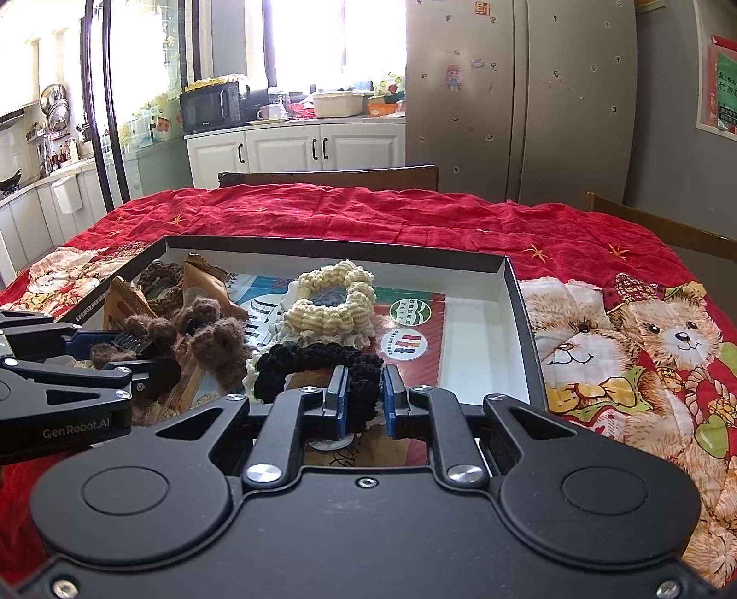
From the viewpoint of this photo, the point at (351, 19) is 1.599 m away.
Of the point at (160, 208) and the point at (346, 508), the one with the larger depth is the point at (160, 208).
Looking through the camera, the point at (507, 296) is about 0.224 m away.
The distance from the camera to the point at (217, 168) is 1.813 m.
